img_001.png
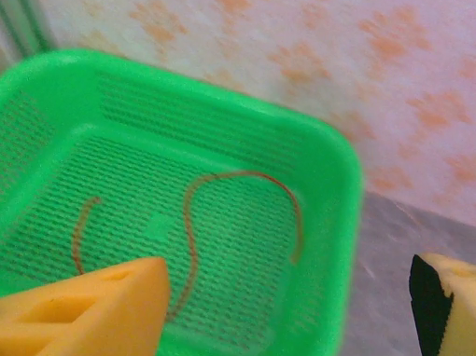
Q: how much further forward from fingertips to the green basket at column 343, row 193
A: 23.3 centimetres more.
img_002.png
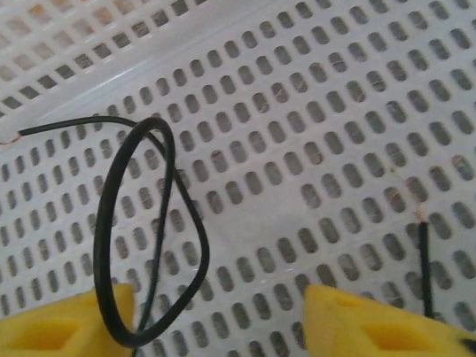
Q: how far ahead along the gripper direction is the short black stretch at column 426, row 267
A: 3.1 centimetres forward.
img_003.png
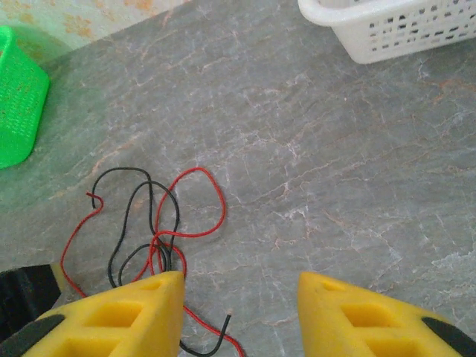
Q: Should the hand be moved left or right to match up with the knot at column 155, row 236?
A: Left, that's it.
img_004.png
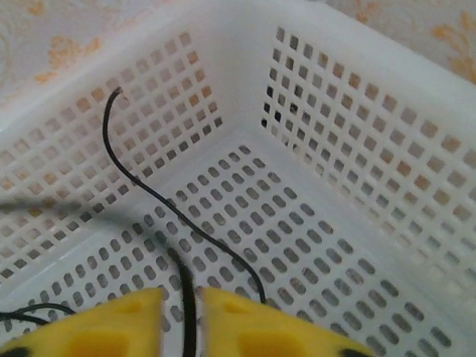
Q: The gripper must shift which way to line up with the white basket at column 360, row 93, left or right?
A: My answer: right.
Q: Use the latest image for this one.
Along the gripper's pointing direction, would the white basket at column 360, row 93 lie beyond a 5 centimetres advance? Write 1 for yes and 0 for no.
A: 1
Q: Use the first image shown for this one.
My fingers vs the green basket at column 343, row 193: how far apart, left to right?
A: 5.5 centimetres right to line up with the green basket at column 343, row 193.
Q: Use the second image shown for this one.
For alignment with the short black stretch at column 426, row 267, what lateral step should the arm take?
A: It comes to 7.7 centimetres right.
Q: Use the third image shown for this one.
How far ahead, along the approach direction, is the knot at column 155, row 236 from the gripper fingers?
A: Approximately 18.6 centimetres.
